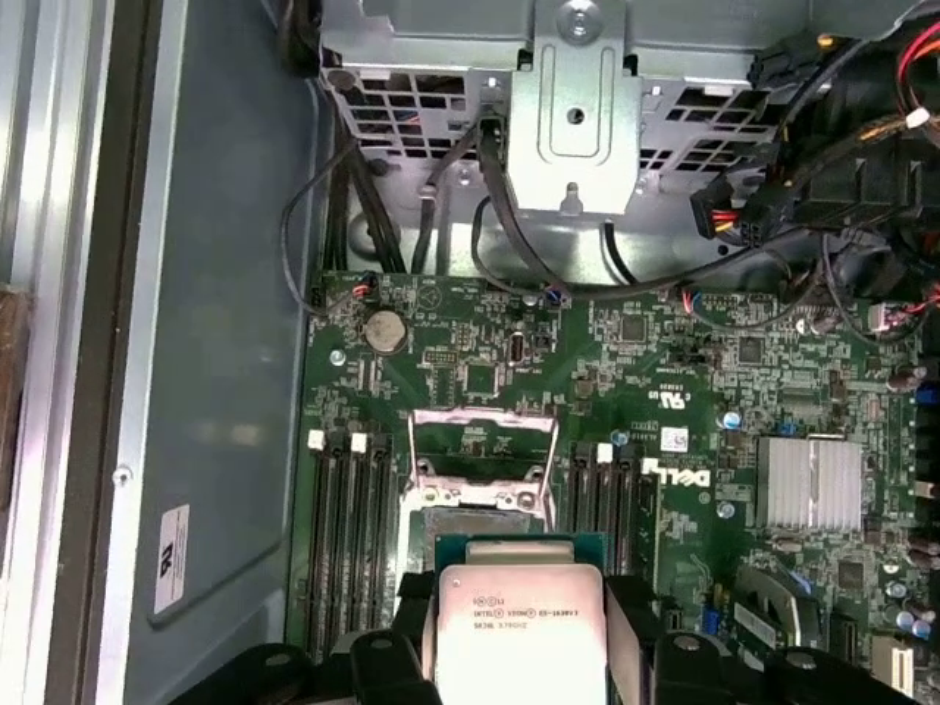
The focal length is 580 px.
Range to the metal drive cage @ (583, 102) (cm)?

21.3 centimeters.

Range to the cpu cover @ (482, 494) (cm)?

27.8 centimeters.

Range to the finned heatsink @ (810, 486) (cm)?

27.1 centimeters.

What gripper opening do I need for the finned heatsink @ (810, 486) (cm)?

4.7 centimeters.

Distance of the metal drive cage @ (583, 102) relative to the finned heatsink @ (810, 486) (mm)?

203 millimeters.

